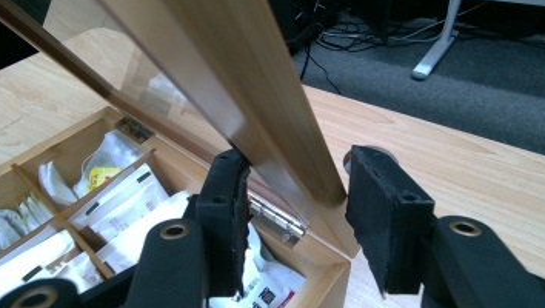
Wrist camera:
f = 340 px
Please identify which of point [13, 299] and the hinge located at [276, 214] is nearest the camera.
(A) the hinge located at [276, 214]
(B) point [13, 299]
B

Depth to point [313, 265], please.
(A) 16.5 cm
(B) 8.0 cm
A

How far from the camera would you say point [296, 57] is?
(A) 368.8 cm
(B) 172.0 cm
B

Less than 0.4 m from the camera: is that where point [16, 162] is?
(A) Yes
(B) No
A

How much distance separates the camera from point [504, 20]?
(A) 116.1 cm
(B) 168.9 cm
B

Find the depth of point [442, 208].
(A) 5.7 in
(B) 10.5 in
B

